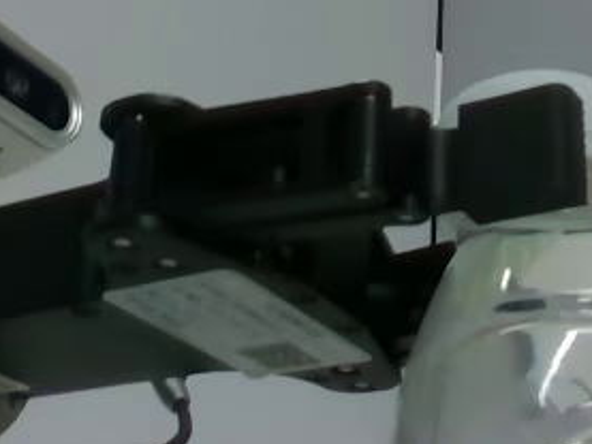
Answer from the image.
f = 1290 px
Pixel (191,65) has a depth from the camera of 79.3 cm.
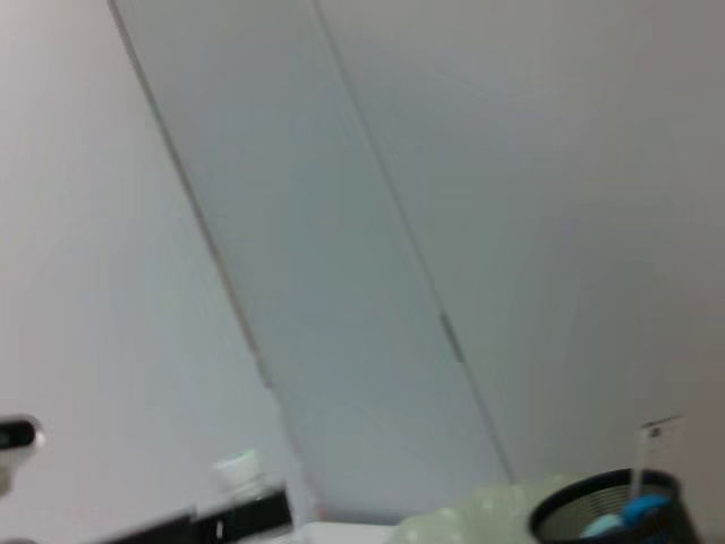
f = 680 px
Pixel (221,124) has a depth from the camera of 84.2 cm.
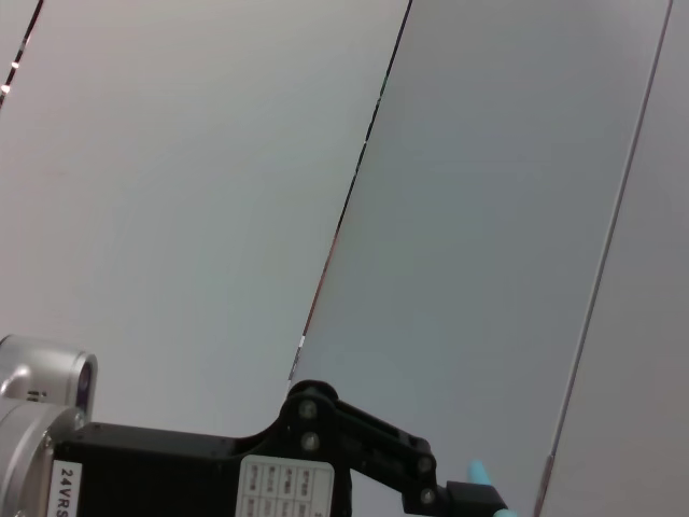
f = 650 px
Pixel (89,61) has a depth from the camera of 67.2 cm.
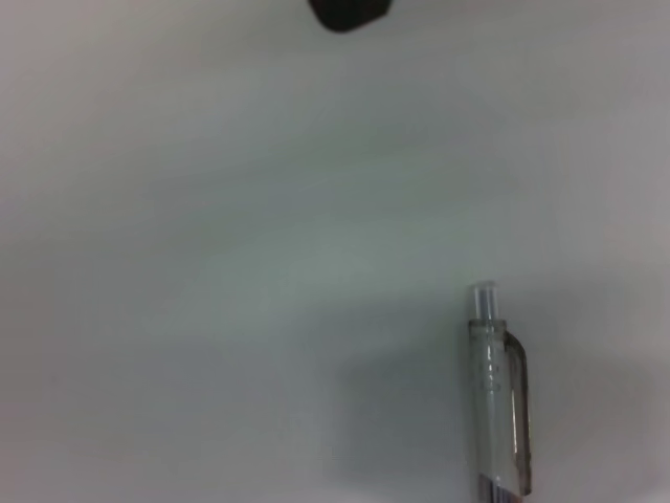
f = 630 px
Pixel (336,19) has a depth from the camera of 20.6 cm.
